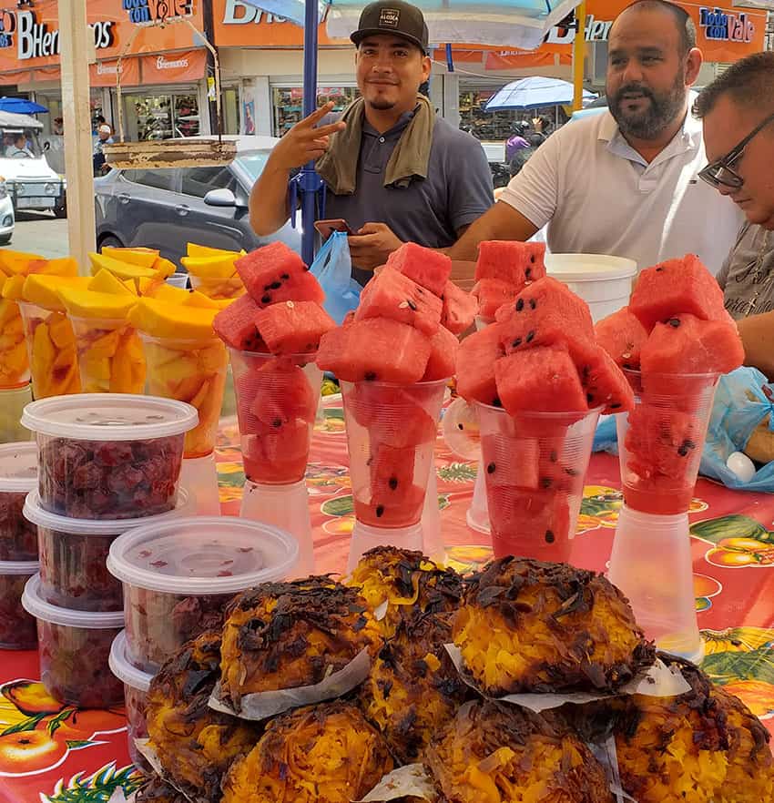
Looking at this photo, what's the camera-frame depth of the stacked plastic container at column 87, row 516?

97.7 cm

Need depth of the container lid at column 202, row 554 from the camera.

94.2 cm

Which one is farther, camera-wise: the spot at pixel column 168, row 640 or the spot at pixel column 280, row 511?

the spot at pixel column 280, row 511

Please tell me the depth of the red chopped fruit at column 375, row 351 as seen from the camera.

94.2 cm

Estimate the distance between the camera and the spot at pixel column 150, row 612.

90.9 cm

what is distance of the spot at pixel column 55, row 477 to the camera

98.3 cm

